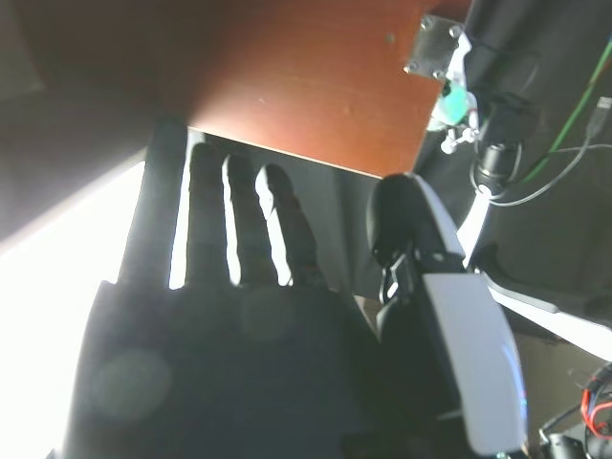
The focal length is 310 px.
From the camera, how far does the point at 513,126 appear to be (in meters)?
0.411

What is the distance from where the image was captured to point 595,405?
0.905 feet

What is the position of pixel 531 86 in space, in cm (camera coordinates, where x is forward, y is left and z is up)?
(72.7, -56.3, 40.3)

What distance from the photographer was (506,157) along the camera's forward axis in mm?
445

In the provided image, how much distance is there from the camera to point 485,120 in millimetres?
405

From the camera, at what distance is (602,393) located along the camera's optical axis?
27.6 centimetres

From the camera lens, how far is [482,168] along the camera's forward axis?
479 millimetres

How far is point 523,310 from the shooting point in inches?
18.21

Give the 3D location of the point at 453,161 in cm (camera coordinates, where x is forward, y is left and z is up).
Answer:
(85.7, -41.8, 24.5)

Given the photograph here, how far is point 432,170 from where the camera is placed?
888 mm

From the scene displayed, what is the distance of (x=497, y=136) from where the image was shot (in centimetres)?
41.7

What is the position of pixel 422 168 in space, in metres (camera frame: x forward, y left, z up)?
(0.889, -0.338, 0.230)
